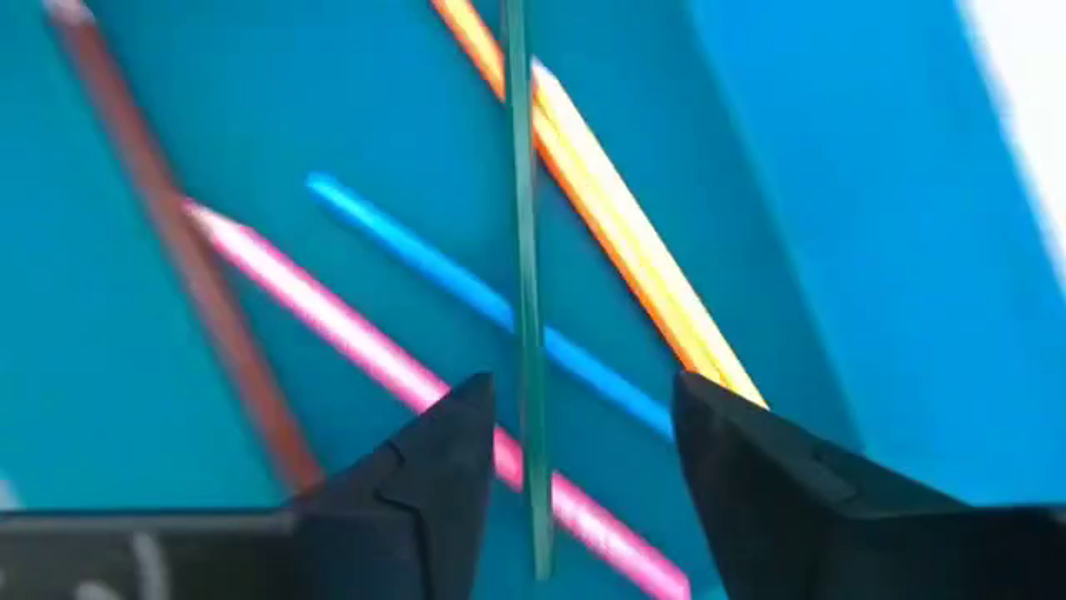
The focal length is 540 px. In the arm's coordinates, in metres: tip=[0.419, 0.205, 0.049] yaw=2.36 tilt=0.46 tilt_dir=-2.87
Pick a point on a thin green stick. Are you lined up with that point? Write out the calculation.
Thin green stick: pixel (525, 250)
Where the gripper would land: (543, 382)
Gap right in the image ~ -0.005 m
Gap up in the image ~ 0.035 m
Image right, in the arm's axes = (cos(yaw), sin(yaw)) = (cos(2.36), sin(2.36)) = (-0.710, 0.704)
Image up, in the arm's axes = (-sin(yaw), cos(yaw)) = (-0.704, -0.710)
Move = gap right * image right + gap up * image up = -0.005 * (-0.710, 0.704) + 0.035 * (-0.704, -0.710) = (-0.021, -0.028) m
New position = tip + move = (0.419, 0.205) + (-0.021, -0.028) = (0.398, 0.177) m
Length of the move = sqrt((-0.021)**2 + (-0.028)**2) = 0.035 m
Lined up (within 0.02 m)? 0.035 >= 0.02, so no
